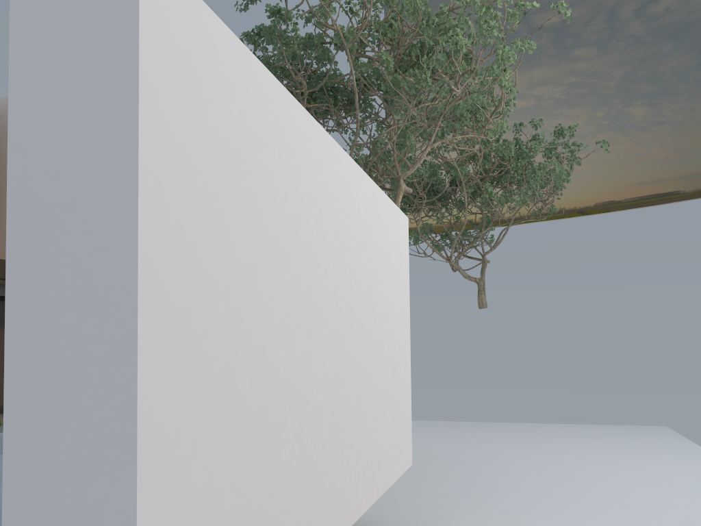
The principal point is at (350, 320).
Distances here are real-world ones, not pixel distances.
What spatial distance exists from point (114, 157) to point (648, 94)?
18.1m

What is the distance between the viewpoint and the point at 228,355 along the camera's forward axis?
2288mm

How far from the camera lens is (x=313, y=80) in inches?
329

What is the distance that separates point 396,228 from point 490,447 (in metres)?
6.32

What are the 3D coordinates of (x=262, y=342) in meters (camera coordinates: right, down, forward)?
(-0.38, 0.09, 2.58)

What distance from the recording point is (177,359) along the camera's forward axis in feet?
6.41

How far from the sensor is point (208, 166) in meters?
2.17

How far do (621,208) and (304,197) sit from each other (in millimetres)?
16032

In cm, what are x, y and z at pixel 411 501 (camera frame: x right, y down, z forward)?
(70, 206, 687)

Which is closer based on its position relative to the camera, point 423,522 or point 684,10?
point 423,522

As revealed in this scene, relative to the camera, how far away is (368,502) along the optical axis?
4.18m

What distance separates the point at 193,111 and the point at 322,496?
2.08 m

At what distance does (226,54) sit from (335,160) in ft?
4.44

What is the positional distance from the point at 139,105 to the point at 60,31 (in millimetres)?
390

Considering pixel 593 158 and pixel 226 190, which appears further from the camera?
pixel 593 158

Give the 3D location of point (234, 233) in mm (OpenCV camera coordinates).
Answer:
(-452, -339, 2355)

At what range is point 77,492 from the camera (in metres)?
1.79

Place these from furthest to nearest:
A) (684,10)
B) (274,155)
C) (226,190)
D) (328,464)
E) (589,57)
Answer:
(589,57) → (684,10) → (328,464) → (274,155) → (226,190)

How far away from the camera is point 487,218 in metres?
14.7

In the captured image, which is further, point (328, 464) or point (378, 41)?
point (378, 41)

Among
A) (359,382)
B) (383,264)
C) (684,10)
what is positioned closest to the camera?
(359,382)

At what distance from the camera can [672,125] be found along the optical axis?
16.1 meters

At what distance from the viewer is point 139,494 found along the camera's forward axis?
175cm
